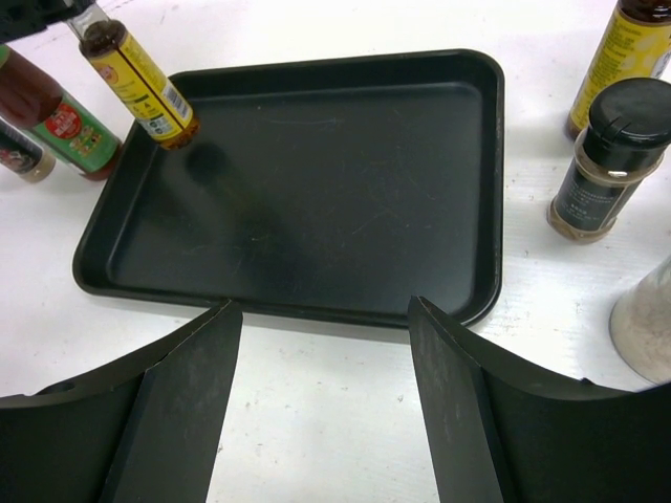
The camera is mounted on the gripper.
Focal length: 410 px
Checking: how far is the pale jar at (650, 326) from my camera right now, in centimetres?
20.4 centimetres

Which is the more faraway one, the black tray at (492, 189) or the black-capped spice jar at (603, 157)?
The black tray

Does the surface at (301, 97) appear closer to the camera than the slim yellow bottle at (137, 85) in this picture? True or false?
False

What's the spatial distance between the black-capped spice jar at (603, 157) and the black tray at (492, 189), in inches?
3.3 inches

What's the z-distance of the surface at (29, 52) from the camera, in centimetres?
56.1 centimetres

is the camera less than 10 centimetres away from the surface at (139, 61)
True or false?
False

